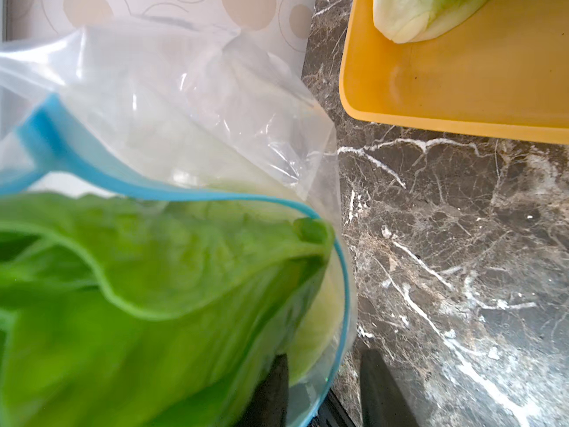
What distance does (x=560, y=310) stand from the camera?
7.44 inches

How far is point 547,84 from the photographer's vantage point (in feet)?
0.63

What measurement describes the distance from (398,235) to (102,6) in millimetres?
523

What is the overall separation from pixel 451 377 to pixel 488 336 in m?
0.06

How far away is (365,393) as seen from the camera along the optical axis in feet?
0.27

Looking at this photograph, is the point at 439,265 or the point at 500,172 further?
the point at 439,265

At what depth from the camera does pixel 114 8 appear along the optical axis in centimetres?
46.8

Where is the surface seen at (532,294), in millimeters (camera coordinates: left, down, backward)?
(-191, 58, -205)

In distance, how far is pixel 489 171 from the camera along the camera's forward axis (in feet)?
0.77

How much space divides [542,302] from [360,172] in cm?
23.7

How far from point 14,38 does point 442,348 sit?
640 millimetres

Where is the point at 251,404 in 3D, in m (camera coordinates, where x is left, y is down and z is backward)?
(0.007, 0.042, -0.074)

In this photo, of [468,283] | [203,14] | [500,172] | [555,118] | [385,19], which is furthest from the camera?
[203,14]

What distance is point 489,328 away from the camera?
0.764 ft

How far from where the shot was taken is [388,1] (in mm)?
255

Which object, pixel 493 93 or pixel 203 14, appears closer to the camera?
pixel 493 93

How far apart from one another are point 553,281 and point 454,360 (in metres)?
0.11

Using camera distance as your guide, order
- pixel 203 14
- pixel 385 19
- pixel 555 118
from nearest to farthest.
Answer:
pixel 555 118 → pixel 385 19 → pixel 203 14

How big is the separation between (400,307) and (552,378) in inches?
5.54

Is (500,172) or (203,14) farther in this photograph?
(203,14)

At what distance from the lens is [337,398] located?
410 mm

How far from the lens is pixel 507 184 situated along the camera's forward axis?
222 millimetres

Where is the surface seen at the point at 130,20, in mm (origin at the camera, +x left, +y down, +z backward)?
(229, -274, -468)
